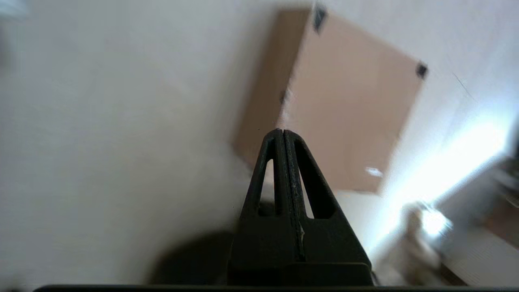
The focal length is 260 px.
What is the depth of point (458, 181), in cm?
103.3
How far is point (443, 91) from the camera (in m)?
0.79
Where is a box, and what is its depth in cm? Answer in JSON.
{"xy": [339, 82], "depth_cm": 48.2}
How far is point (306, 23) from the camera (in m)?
0.42
